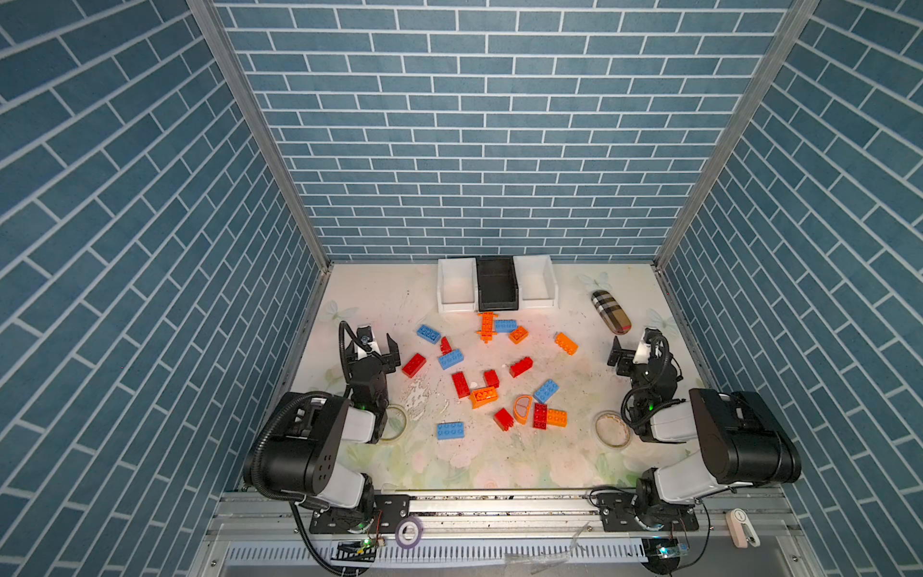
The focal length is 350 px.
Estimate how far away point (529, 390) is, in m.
0.938
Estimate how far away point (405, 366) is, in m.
0.959
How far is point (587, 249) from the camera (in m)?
1.236
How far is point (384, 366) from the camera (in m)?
0.829
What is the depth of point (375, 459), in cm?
83.1
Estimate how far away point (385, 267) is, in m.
1.229
